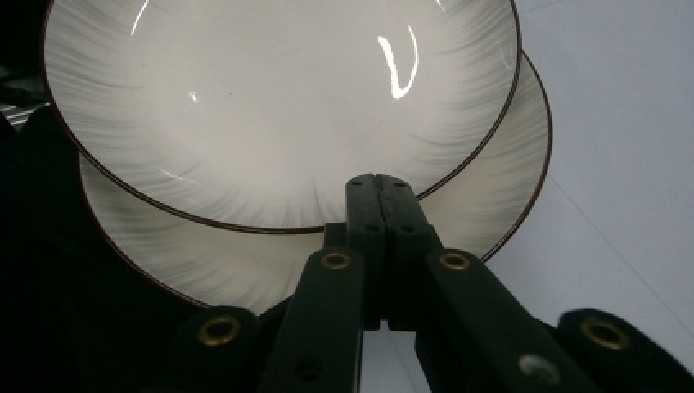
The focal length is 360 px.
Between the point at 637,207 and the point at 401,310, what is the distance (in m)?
0.146

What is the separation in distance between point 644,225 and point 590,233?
25mm

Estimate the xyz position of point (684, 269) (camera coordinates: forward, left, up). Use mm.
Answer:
(145, -139, -30)

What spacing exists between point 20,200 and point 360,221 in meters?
0.242

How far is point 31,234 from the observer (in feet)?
0.671

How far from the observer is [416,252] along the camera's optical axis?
7.6cm

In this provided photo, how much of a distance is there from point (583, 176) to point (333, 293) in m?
0.160

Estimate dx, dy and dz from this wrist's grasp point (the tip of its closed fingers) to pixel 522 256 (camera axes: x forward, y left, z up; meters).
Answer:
(0.037, -0.065, -0.019)

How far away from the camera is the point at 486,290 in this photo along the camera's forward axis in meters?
0.061

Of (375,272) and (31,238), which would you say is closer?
(375,272)

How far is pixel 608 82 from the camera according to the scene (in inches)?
7.88

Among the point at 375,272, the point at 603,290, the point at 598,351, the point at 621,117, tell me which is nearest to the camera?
the point at 598,351

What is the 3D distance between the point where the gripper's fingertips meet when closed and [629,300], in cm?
11.2

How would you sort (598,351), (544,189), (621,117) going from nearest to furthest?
(598,351) → (544,189) → (621,117)

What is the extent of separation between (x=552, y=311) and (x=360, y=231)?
104 millimetres

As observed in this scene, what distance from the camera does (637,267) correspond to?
5.75 inches

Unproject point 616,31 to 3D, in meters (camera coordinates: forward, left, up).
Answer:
(0.223, -0.170, 0.104)

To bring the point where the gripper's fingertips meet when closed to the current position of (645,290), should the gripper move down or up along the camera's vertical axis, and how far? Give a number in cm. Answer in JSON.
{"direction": "down", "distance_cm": 3.1}

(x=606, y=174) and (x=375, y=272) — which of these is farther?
(x=606, y=174)

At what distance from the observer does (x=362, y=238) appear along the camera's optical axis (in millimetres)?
78

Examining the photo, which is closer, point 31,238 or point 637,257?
point 637,257

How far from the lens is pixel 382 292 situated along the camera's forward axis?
0.080m

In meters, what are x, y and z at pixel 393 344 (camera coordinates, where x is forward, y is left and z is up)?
(0.132, -0.018, -0.055)

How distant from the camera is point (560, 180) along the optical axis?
0.168 m

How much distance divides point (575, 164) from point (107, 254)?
252 mm

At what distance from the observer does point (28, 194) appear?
21.7 cm

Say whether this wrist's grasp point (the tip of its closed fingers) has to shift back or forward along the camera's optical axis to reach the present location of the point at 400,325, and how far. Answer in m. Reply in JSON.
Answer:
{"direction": "back", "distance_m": 0.032}
